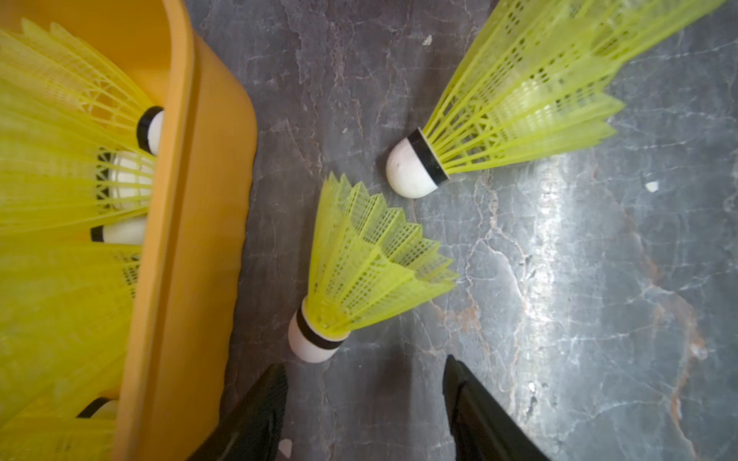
Measured horizontally, which side edge of the photo is a shorter distance from the shallow orange-yellow plastic storage box near column 167, row 311: left or right?
=> Left.
Which vertical line of a 3x3 composition grid lies farther from the shuttlecock near column 524, row 106: right or left?
=> Left.
